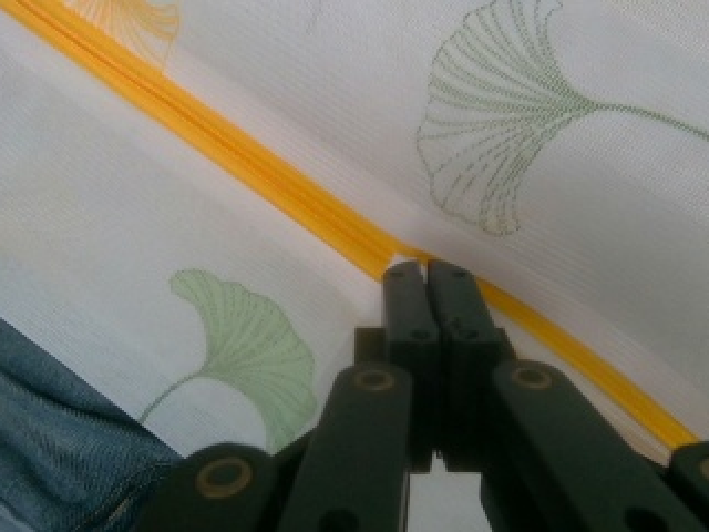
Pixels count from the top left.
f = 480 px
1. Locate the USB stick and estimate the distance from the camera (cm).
not visible
2. So is the orange zipper at [242, 160] further from the camera than 7 cm, would you say?
yes
